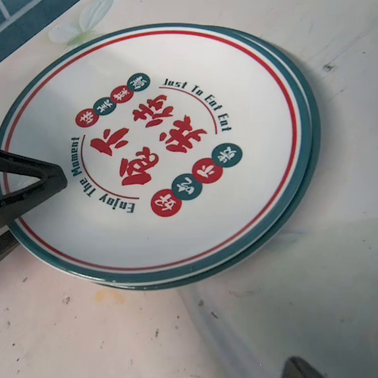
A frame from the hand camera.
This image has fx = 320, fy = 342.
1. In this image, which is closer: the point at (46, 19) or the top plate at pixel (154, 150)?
The top plate at pixel (154, 150).
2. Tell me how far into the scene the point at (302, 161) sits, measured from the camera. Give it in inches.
8.0 in.
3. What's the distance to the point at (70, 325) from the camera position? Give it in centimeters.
18.9 cm.
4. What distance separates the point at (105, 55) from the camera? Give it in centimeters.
26.7 cm.
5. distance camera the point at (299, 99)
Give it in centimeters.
22.1 cm.
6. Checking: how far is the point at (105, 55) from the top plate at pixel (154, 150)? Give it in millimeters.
101 mm.
